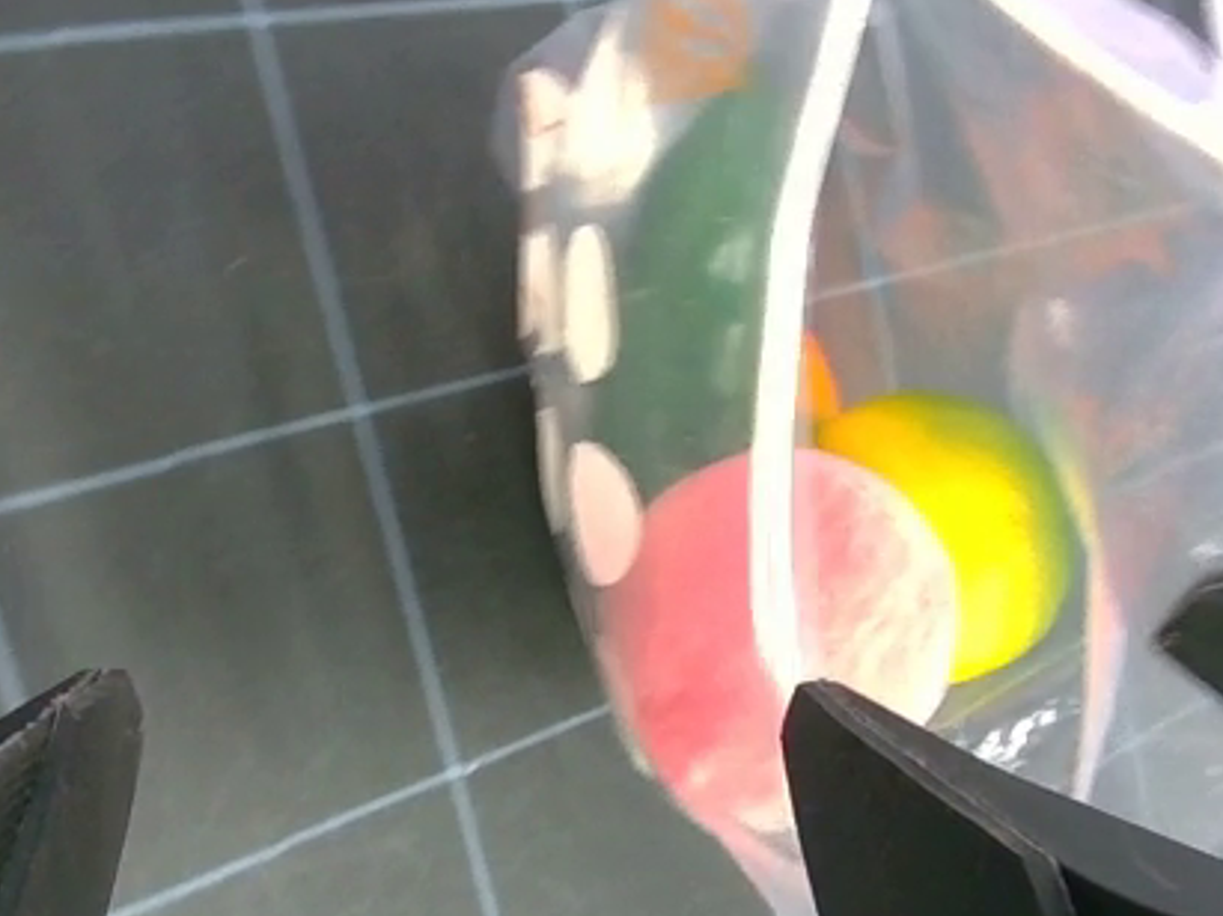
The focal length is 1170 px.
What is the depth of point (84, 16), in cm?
29.1
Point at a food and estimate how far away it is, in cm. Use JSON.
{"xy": [965, 465], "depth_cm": 26.4}
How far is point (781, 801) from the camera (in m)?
0.217
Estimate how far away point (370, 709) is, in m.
0.330
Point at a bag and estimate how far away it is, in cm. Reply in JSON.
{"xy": [956, 524], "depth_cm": 25.7}
